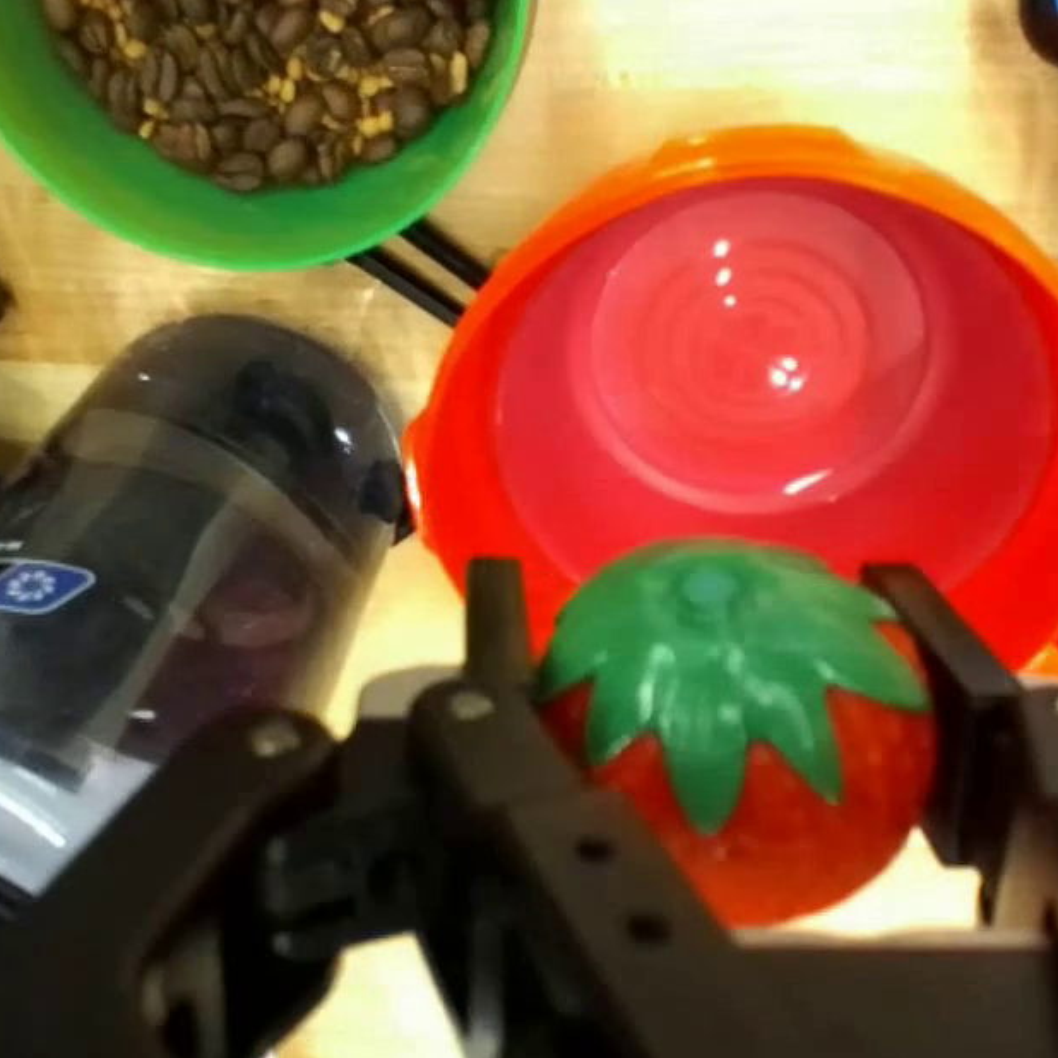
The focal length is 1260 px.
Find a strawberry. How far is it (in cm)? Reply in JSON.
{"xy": [733, 695], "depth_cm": 13.0}
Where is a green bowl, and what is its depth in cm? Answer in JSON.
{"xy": [291, 228], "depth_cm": 27.0}
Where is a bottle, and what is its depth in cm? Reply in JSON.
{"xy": [139, 601], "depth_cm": 24.0}
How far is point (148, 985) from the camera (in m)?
0.087
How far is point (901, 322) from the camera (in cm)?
30.1
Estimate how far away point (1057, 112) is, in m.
0.280
